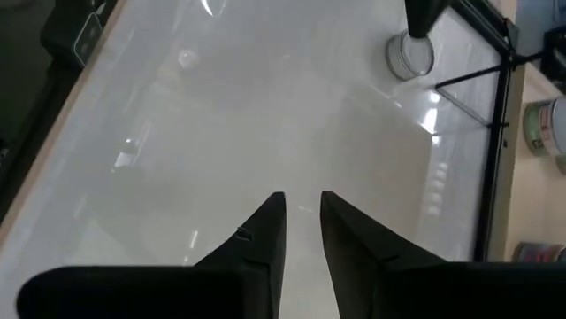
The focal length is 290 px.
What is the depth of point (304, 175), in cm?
41.2
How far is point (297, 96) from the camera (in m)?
0.416
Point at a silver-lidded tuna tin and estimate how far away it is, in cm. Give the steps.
Position in the image: (409, 51)
Endpoints: (403, 32), (416, 76)
Size in the image = √((416 - 403)² + (76 - 32)²) = 46 px
True size ≈ 7.8 cm
Depth = focal length × true size / size in the image = 290 × 7.8 / 46 = 49.2 cm
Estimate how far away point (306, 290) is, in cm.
40.1
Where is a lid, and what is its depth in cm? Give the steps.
Position in the image: (559, 112)
Endpoints: (558, 98), (558, 149)
Size in the image = 149 - 98 = 51 px
True size ≈ 7.1 cm
Depth = focal length × true size / size in the image = 290 × 7.1 / 51 = 40.4 cm
